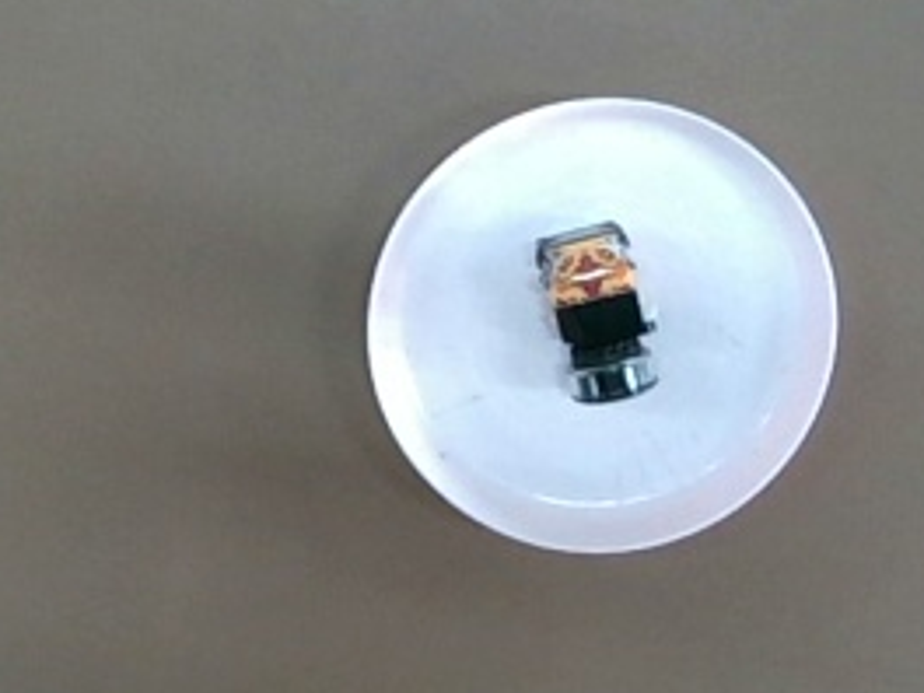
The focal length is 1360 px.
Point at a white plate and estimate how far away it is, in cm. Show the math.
Pixel: (558, 470)
Edges: (369, 325), (834, 325)
Size in pixels = 834 − 369 = 465 px
Real size ≈ 18.5 cm
Depth = focal length × real size / size in pixels = 1360 × 18.5 / 465 = 54.1 cm
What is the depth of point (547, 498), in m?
0.562
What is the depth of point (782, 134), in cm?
53.7
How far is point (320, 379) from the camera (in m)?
0.560
